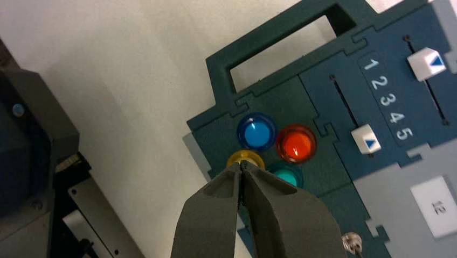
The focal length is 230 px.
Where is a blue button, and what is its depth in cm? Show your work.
Position in the image: (257, 134)
Edge pixels: (237, 129), (275, 134)
Span in pixels = sqrt((275 - 237)^2 + (134 - 129)^2) = 38 px
Actual span ≈ 3.2 cm
Depth = focal length * actual span / span in pixels = 230 * 3.2 / 38 = 19.4 cm
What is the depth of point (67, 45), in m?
0.292
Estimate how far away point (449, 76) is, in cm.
17.2
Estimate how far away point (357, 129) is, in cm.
18.2
